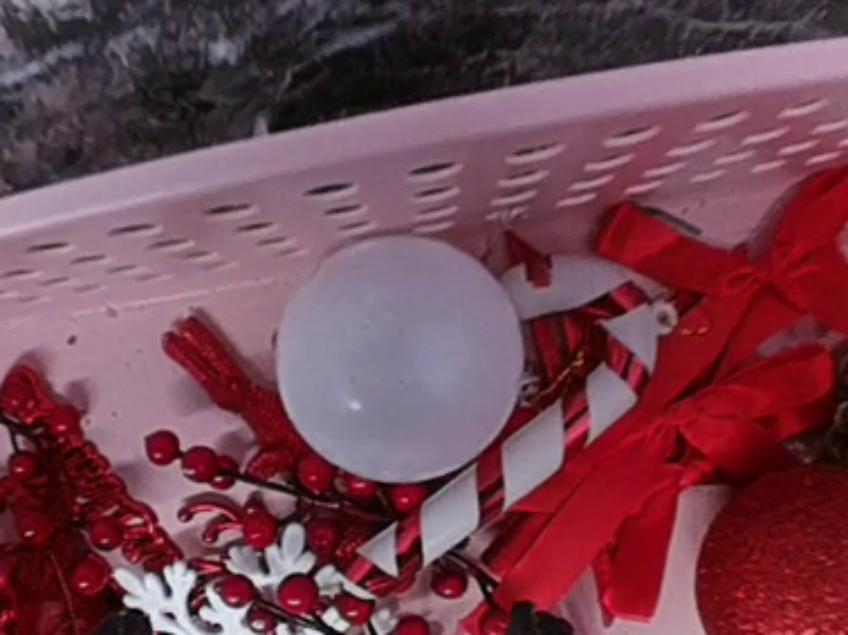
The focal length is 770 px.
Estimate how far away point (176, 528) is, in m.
0.17
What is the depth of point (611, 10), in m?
0.17
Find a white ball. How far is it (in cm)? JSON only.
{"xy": [398, 344], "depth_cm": 13.4}
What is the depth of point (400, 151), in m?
0.10
